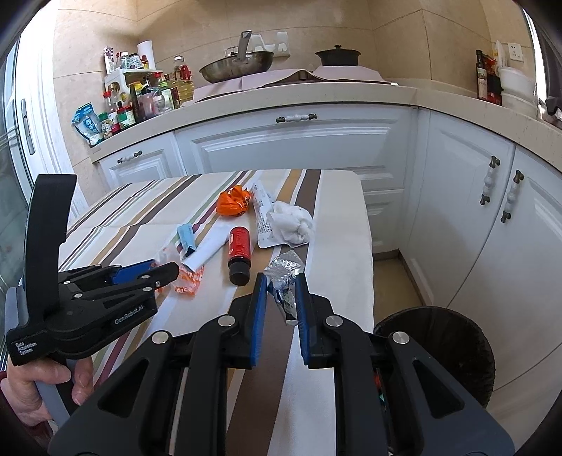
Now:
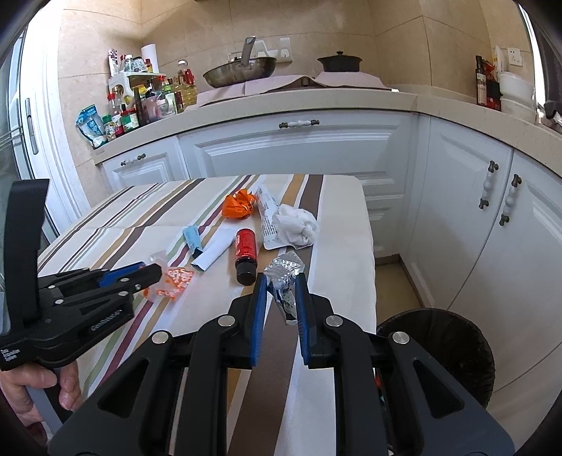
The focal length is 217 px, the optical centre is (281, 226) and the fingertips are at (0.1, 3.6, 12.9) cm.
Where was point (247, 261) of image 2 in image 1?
[240, 260]
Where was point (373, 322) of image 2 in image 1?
[370, 322]
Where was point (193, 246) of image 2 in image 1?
[187, 245]
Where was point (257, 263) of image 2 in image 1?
[251, 263]
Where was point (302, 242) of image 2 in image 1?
[297, 240]
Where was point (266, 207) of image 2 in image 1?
[261, 204]
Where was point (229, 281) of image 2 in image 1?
[222, 281]
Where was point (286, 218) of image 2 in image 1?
[280, 215]
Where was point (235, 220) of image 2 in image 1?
[230, 217]
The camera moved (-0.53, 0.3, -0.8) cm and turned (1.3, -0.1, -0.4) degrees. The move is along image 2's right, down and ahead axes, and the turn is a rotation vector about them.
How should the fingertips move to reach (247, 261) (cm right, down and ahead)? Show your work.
In image 1: (240, 260)
Lens distortion: small
With the camera's turn undone = (240, 260) rotated by (-1.3, 0.1, 0.4) degrees = (240, 265)
Disparity in x = 240 - 247 = -7 px, too small to triangulate
Estimated depth ≈ 21.4 cm
Right of the camera ≈ -3.5 cm
Down from the camera ≈ 3.5 cm
From the fingertips = (right, down, depth) - fingertips = (-3.5, 3.5, 21.4) - (0.1, 3.6, 12.9) = (-3.6, -0.1, 8.5) cm
Between the fingers? no
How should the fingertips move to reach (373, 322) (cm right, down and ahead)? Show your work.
In image 1: (370, 322)
Lens distortion: too large to triangulate
Estimated depth ≈ 15.5 cm
Right of the camera ≈ 7.6 cm
Down from the camera ≈ 8.0 cm
From the fingertips = (right, down, depth) - fingertips = (7.6, 8.0, 15.5) - (0.1, 3.6, 12.9) = (7.5, 4.4, 2.6) cm
Between the fingers? no
